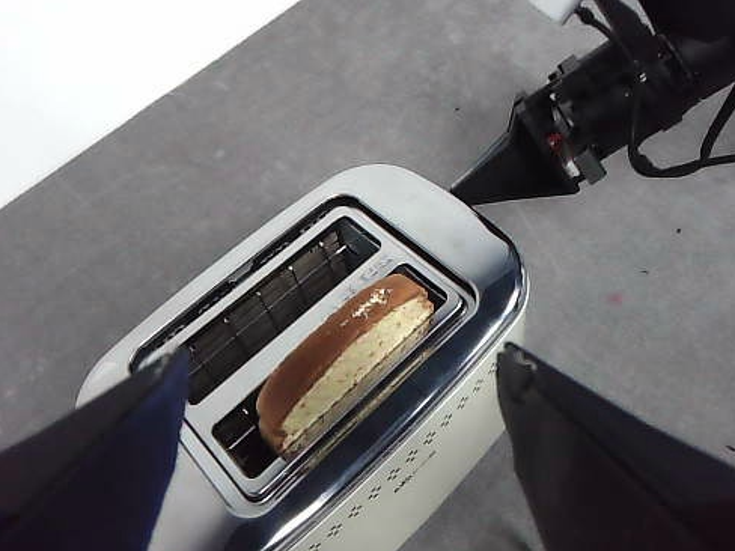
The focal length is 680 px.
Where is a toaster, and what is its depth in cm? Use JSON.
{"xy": [250, 518], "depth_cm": 31.9}
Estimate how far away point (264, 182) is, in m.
0.69
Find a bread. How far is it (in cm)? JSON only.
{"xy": [321, 375], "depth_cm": 31.9}
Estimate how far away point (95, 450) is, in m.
0.09
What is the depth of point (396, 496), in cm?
37.9
